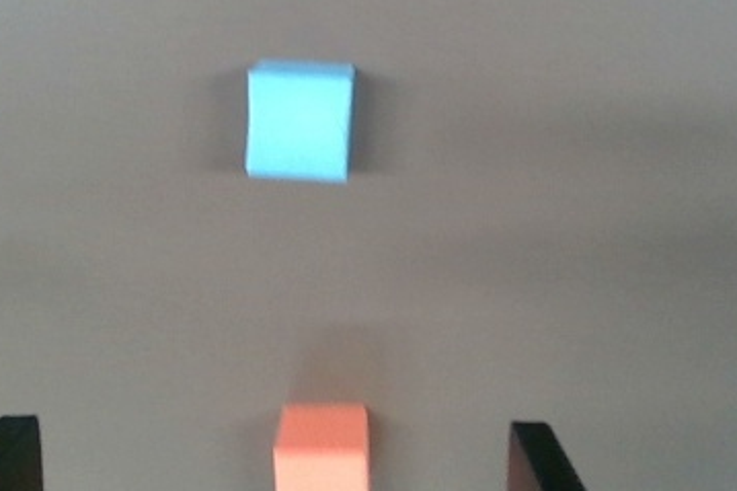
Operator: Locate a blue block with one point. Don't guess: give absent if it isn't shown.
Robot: (300, 122)
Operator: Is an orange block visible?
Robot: Yes.
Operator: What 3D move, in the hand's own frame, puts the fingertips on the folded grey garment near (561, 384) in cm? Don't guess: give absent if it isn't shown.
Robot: absent
